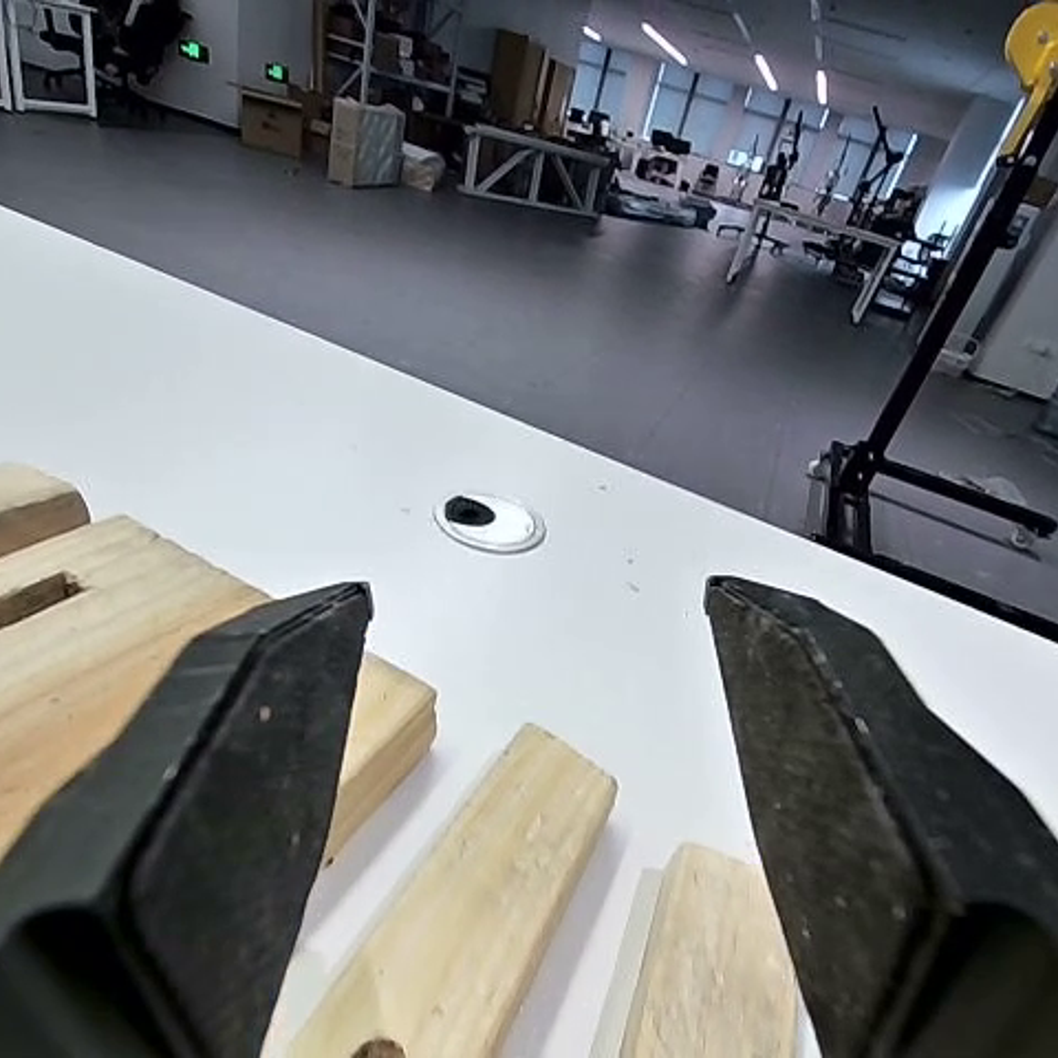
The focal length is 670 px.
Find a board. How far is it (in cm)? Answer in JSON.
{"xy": [437, 981], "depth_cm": 14.7}
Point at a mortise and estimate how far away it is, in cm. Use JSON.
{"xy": [54, 589], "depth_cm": 21.3}
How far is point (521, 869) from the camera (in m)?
0.173
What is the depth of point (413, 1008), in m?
0.142
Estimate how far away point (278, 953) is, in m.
0.072
